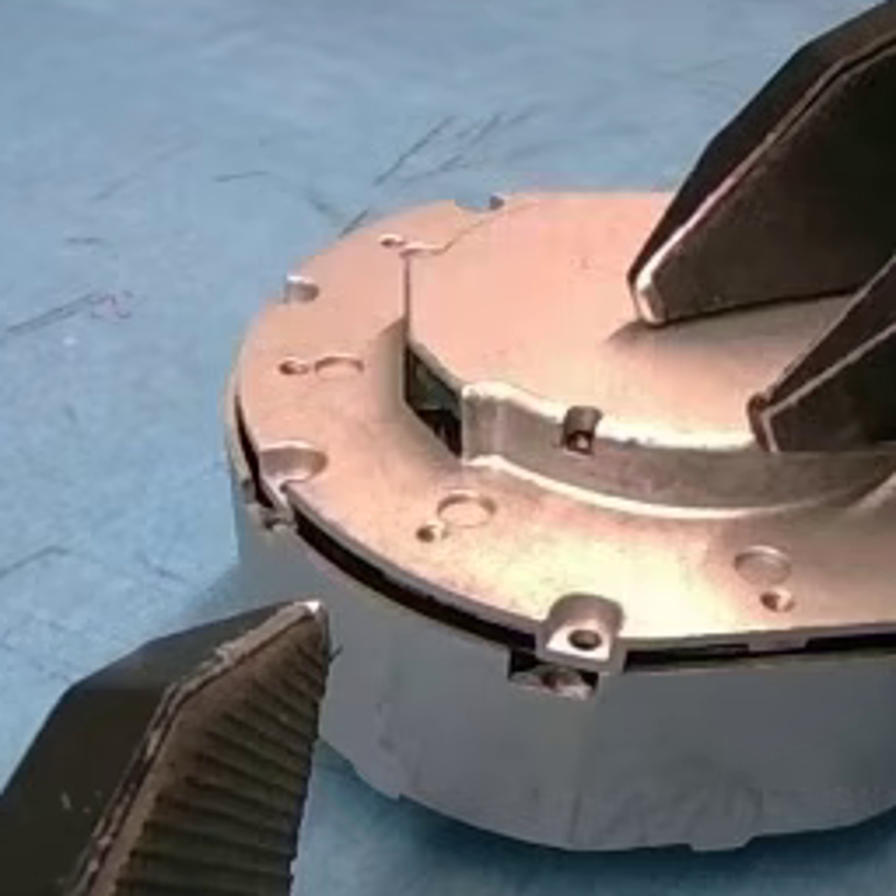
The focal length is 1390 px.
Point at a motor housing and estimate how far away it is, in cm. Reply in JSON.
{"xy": [621, 722], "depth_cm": 12.3}
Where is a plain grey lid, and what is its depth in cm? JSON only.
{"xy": [481, 418], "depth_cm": 13.3}
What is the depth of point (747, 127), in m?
0.150
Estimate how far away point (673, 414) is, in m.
0.131
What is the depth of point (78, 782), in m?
0.072
